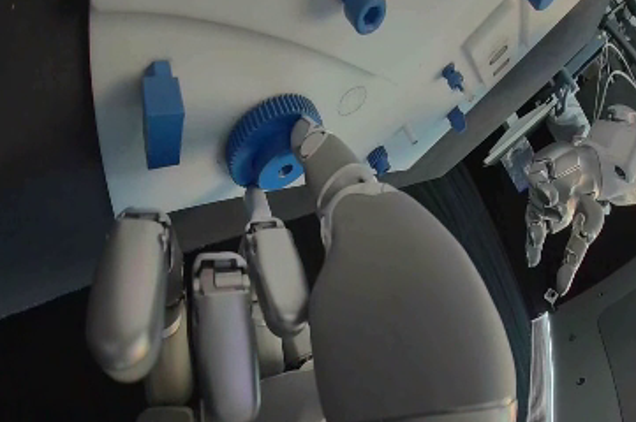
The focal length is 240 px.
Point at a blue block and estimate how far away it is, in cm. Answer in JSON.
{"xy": [162, 113], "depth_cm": 5.7}
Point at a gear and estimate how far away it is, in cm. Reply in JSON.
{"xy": [272, 141], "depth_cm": 11.8}
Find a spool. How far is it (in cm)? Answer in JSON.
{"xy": [363, 4], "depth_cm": 6.1}
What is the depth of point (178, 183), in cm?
12.4
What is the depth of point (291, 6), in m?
0.065
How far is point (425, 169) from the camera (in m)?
0.476
